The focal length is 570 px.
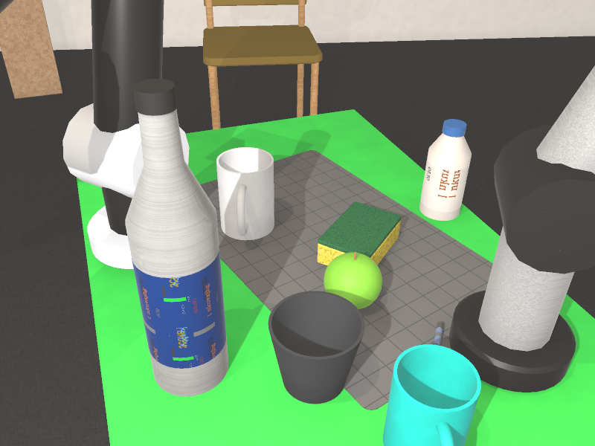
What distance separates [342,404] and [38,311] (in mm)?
1321

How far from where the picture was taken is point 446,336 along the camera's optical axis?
626 mm

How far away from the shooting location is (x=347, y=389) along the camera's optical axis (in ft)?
1.850

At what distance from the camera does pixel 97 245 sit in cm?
70.7

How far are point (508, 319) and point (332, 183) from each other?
16.12 inches

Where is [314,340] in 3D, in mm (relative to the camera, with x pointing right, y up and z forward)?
(18, -121, 589)

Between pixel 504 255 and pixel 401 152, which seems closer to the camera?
pixel 504 255

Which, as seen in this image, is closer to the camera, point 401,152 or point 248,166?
point 248,166

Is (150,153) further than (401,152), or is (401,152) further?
(401,152)

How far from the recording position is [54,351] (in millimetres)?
1492

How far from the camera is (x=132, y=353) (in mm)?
601

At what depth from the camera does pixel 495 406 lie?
1.810 ft

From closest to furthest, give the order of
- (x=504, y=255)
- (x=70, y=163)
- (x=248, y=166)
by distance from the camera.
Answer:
(x=504, y=255) < (x=70, y=163) < (x=248, y=166)

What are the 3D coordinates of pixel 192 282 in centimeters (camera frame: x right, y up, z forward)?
(-8.9, -5.0, 48.0)

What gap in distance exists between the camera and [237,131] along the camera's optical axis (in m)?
1.051

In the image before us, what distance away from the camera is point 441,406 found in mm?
527

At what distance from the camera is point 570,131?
1.483ft

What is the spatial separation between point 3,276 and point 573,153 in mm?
1719

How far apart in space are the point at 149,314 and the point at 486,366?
32.6 cm

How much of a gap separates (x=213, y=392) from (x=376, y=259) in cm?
26.8

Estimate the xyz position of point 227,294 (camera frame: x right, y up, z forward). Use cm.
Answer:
(-8.3, -8.6, 68.0)

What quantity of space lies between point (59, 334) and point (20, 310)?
16.8 centimetres

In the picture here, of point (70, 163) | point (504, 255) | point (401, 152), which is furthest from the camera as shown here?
point (401, 152)
